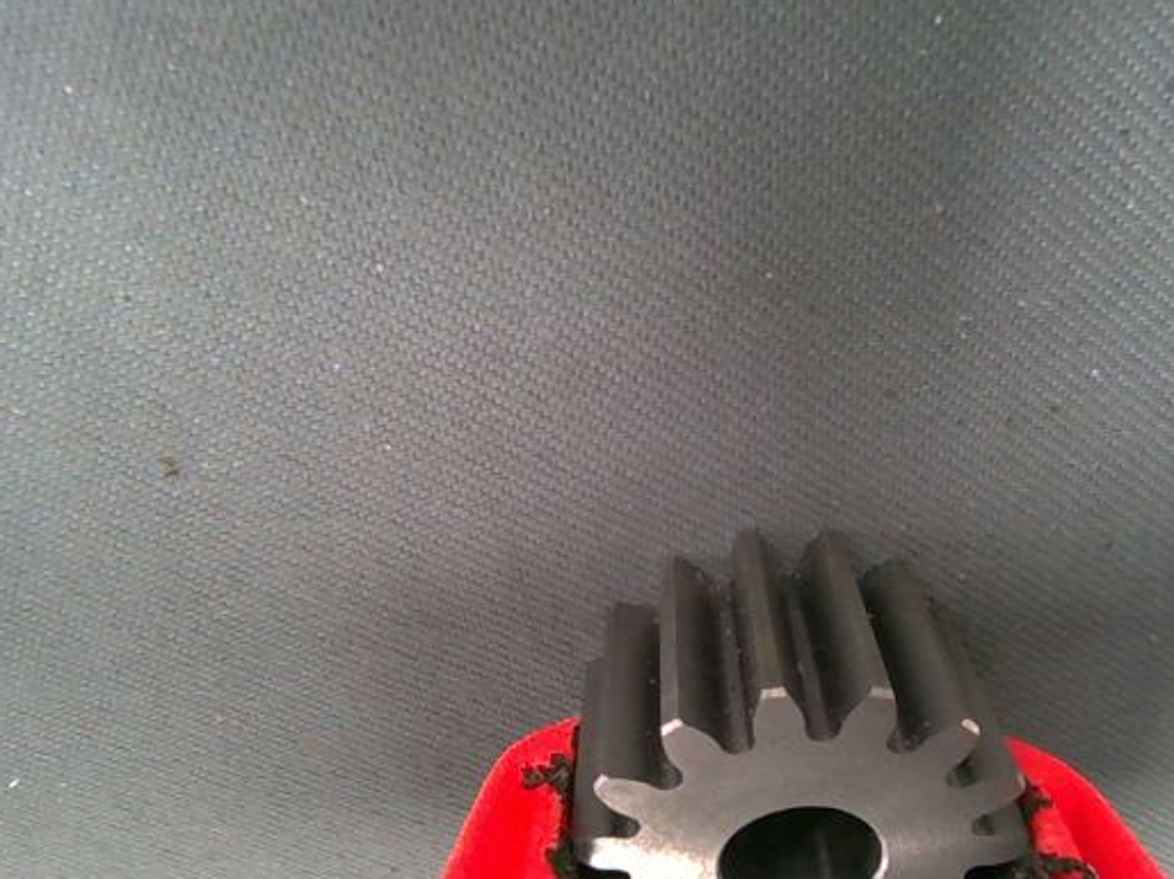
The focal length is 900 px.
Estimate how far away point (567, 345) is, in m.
0.08
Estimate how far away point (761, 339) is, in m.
0.08
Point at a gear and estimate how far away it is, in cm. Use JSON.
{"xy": [798, 775], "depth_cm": 7.4}
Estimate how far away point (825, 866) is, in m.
0.09
